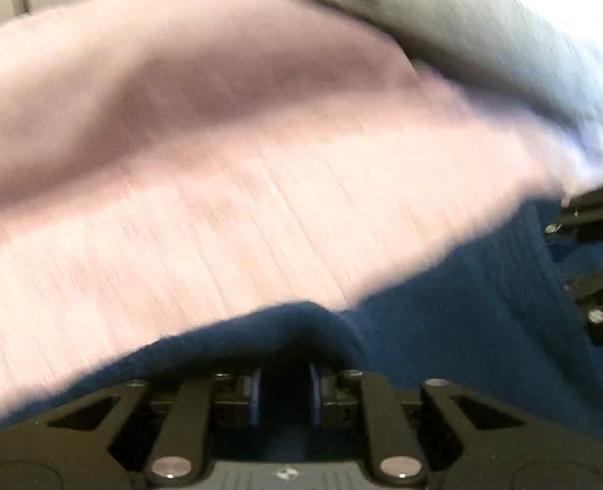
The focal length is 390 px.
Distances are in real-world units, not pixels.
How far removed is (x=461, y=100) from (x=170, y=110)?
30.1cm

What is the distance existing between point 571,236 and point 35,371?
33.4 cm

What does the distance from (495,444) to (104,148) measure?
0.294 meters

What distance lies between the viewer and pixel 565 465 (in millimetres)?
51

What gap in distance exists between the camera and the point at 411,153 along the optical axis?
12.75 inches

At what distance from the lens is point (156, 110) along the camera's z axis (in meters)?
0.277

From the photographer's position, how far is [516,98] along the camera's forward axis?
373 millimetres

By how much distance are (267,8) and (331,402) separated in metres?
0.338

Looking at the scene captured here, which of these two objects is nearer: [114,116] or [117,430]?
[117,430]

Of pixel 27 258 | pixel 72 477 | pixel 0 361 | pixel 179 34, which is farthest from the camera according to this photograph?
pixel 179 34

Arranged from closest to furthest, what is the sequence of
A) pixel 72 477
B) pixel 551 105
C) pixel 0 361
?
pixel 72 477 < pixel 0 361 < pixel 551 105

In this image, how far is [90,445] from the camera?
60 mm

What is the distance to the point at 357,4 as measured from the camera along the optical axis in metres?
0.328

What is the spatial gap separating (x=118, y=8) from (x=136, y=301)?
0.292m

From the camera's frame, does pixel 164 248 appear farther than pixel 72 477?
Yes

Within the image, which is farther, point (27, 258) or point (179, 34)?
point (179, 34)

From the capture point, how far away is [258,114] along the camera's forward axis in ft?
1.046

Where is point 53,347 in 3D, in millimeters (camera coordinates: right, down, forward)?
(-135, 54, 178)

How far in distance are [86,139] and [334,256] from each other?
198mm

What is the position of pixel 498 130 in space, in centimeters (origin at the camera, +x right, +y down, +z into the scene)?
(21.5, -12.7, 37.8)

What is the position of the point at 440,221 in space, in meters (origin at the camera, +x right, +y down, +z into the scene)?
(0.099, -0.017, 0.269)

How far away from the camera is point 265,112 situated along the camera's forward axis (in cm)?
32.1

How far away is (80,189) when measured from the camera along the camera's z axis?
256 mm
